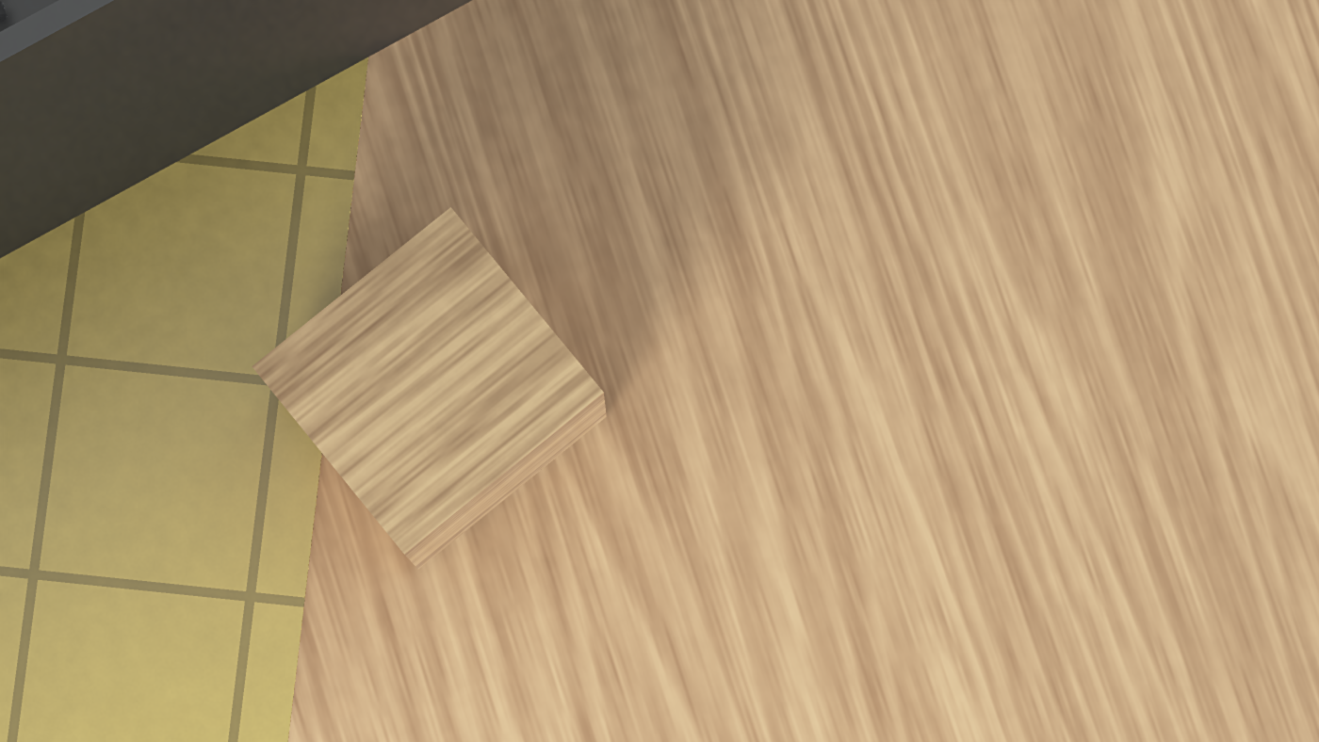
The range from the camera to the block at column 433, row 388 is 63.2 cm.
The range from the camera to pixel column 120, row 97 is 61.3 cm.
The range from the camera to pixel column 262, row 554 is 66.6 cm.
The range from the camera to pixel column 249, row 204 is 67.6 cm.
The range from the camera to pixel column 1064, row 650 is 66.4 cm.
The range from the camera to pixel column 607, row 288 is 67.4 cm.
Pixel column 11, row 210 sits 64.6 cm from the camera.
